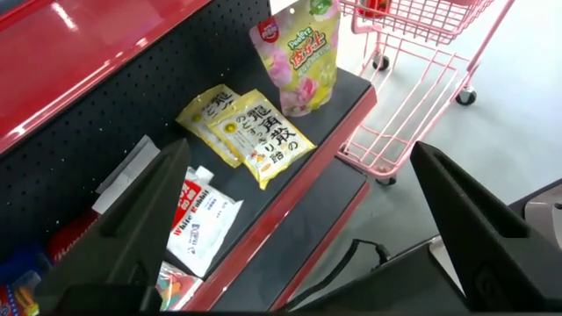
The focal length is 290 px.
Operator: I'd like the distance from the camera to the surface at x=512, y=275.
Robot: about 7.2cm
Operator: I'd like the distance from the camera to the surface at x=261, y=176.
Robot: about 51.0cm
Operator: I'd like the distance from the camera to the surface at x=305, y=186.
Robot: about 55.6cm
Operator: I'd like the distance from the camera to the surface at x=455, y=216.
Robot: about 9.6cm
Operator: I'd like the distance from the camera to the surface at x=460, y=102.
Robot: about 114.6cm
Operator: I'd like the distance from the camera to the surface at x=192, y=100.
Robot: about 62.0cm
